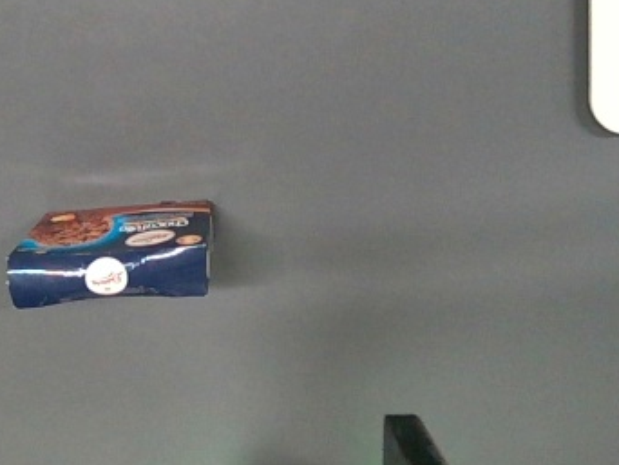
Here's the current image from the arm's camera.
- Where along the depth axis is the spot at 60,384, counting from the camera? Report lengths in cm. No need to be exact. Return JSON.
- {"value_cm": 63}
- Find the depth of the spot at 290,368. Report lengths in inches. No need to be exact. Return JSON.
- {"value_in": 25}
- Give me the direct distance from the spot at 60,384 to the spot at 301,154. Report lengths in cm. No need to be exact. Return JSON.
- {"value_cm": 31}
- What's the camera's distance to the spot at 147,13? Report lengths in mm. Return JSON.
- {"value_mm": 507}
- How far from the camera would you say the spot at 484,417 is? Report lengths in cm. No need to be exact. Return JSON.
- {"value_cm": 68}
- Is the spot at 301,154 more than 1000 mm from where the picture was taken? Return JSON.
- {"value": false}
